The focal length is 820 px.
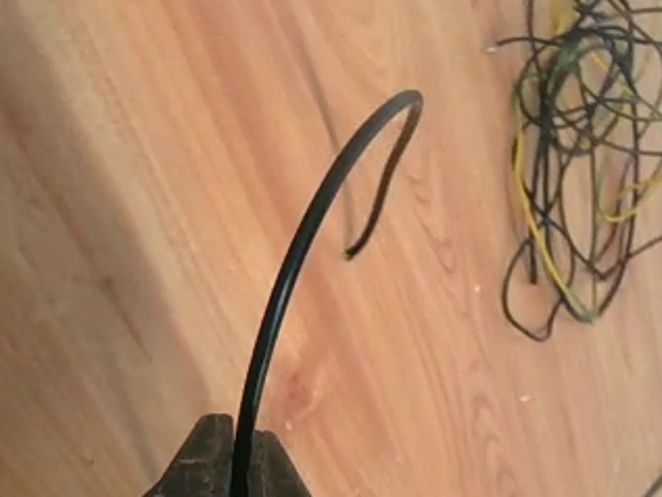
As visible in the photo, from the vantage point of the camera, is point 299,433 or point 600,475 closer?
point 299,433

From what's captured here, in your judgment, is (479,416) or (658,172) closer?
(479,416)

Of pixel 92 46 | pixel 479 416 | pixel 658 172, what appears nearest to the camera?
pixel 92 46

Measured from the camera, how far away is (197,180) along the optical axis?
0.185 metres

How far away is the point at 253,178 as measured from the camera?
20.2 centimetres

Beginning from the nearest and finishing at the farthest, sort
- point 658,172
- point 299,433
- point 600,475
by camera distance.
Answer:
point 299,433
point 600,475
point 658,172

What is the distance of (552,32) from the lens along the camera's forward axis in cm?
37.4

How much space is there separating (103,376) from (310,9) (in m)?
0.117

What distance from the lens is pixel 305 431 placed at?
21.5cm

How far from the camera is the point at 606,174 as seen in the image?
0.434 m

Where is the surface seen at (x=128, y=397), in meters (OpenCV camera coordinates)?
(-0.042, 0.031, 0.164)

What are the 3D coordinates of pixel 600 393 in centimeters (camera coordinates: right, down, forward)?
(13.5, 7.4, 42.2)

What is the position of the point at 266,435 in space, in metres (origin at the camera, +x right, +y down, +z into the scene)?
(-0.011, 0.032, 0.136)

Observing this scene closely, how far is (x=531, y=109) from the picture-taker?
351 mm

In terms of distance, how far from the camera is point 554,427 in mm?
368

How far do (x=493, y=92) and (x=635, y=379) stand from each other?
0.761 ft

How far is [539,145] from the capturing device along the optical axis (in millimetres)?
353

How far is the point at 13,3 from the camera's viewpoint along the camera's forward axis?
5.81 inches

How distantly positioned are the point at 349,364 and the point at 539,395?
0.149 metres

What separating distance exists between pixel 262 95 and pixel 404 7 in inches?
3.18

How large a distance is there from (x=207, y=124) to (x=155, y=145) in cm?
1.8

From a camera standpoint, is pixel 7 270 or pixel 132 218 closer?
pixel 7 270

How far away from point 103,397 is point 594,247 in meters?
0.311
